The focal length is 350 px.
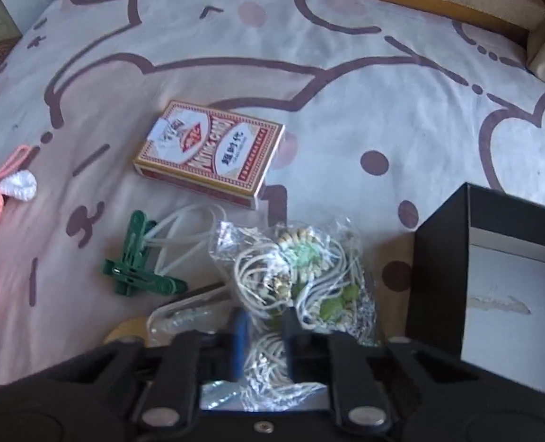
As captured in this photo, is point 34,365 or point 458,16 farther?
point 458,16

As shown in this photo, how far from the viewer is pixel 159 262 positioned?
0.210m

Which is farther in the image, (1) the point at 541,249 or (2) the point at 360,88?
(2) the point at 360,88

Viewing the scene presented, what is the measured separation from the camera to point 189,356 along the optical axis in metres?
0.077

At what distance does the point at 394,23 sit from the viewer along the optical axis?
307 mm

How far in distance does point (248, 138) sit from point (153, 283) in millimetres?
111

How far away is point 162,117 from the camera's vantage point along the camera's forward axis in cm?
23.6

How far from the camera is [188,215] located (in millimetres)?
224

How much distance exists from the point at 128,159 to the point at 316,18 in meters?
0.224

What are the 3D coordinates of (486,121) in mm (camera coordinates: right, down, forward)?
(189, -89, 260)

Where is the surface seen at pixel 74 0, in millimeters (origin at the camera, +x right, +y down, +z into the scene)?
(-262, -297, 344)

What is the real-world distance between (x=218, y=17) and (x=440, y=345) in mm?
336

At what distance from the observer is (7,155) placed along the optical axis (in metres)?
0.251

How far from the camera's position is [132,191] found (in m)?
0.231

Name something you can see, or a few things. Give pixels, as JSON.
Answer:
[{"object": "clear bag", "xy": [292, 275]}]

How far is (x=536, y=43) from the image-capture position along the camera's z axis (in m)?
0.282

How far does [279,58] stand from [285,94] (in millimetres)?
45

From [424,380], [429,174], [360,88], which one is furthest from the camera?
[360,88]
